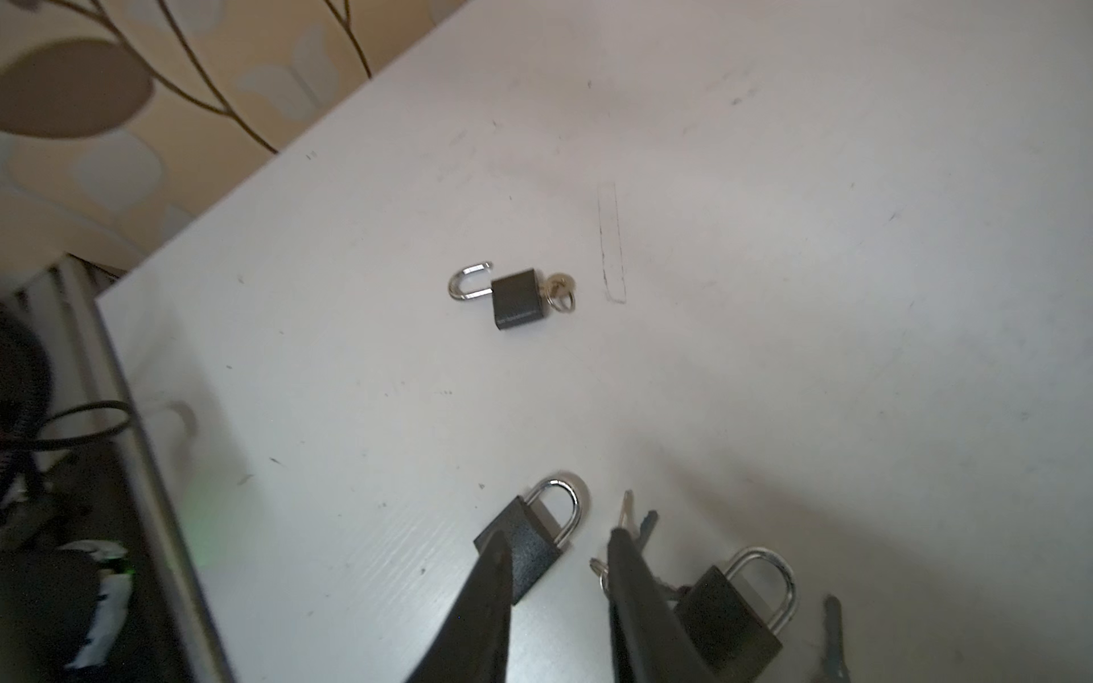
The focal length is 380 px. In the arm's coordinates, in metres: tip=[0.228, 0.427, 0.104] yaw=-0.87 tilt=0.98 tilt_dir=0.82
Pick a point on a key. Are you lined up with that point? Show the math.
Key: at (833, 655)
Spot straight below the gripper: (592, 553)
Gap right in the picture: about 0.089 m
Gap up in the picture: about -0.034 m
Picture right, in the arm's axes = (cos(yaw), sin(yaw)) = (cos(-0.87), sin(-0.87)) = (0.645, -0.764)
Picture up, in the arm's axes = (-sin(yaw), cos(yaw)) = (0.764, 0.645)
Move = gap right * picture right + gap up * picture up = 0.089 * (0.645, -0.764) + (-0.034) * (0.764, 0.645) = (0.031, -0.090) m
New position = tip + move = (0.228, 0.427) + (0.031, -0.090) = (0.259, 0.337) m
Distance to move = sqrt(0.031^2 + (-0.090)^2) = 0.095 m
Lined up (within 0.02 m)? 0.095 >= 0.02, so no
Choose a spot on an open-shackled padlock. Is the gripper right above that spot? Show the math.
Open-shackled padlock: at (521, 297)
Spot straight below the gripper: (592, 553)
Gap right in the picture: about -0.033 m
Gap up in the picture: about 0.125 m
Picture right, in the arm's axes = (cos(yaw), sin(yaw)) = (cos(-0.87), sin(-0.87)) = (0.645, -0.764)
Picture up, in the arm's axes = (-sin(yaw), cos(yaw)) = (0.764, 0.645)
Move = gap right * picture right + gap up * picture up = -0.033 * (0.645, -0.764) + 0.125 * (0.764, 0.645) = (0.074, 0.106) m
New position = tip + move = (0.228, 0.427) + (0.074, 0.106) = (0.302, 0.533) m
Distance to move = sqrt(0.074^2 + 0.106^2) = 0.129 m
Lined up (within 0.02 m)? 0.129 >= 0.02, so no
